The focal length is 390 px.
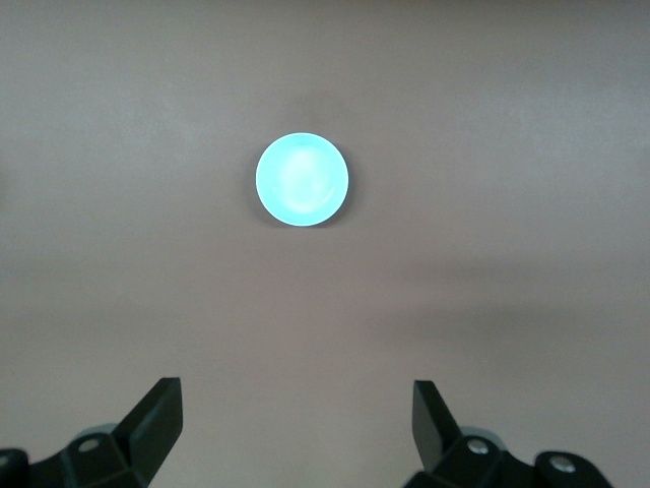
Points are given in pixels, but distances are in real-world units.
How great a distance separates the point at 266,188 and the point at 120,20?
0.964 ft

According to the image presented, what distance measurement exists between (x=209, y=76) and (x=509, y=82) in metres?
0.406

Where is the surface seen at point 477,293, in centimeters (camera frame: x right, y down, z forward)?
(22.1, 7.0, 57.8)

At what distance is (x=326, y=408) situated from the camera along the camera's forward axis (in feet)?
1.993

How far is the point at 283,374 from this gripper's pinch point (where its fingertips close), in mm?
459

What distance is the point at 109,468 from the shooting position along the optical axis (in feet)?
0.317

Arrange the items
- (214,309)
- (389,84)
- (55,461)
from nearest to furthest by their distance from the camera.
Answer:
(55,461) < (389,84) < (214,309)

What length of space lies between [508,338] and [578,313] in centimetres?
11.0

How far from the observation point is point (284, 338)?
1.933ft

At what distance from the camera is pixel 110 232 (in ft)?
1.846

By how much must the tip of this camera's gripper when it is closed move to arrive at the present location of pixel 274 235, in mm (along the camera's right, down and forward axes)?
(-65, -74, 401)

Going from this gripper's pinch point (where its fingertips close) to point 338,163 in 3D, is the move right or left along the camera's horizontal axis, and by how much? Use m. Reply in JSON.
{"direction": "right", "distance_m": 0.026}

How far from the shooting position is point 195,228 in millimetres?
562

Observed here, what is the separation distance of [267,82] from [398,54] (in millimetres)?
180

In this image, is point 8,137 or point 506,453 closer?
point 506,453

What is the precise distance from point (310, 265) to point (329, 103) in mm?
228

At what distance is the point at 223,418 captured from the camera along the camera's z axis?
61.1 centimetres

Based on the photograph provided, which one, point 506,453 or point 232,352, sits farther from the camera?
point 232,352

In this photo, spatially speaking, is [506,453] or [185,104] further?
[185,104]

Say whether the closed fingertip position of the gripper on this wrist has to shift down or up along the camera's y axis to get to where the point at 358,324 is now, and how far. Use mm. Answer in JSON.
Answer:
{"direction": "down", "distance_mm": 58}

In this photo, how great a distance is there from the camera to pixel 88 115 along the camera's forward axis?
536 mm

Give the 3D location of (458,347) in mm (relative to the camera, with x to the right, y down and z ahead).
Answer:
(197, 153, 591)

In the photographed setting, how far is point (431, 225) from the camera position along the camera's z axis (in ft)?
1.844

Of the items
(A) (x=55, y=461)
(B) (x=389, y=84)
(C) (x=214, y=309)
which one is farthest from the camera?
(C) (x=214, y=309)

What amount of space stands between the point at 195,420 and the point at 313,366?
206mm

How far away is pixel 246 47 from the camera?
1.714 ft

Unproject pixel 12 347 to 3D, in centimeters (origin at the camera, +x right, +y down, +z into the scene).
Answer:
(-47.7, 15.4, 59.0)
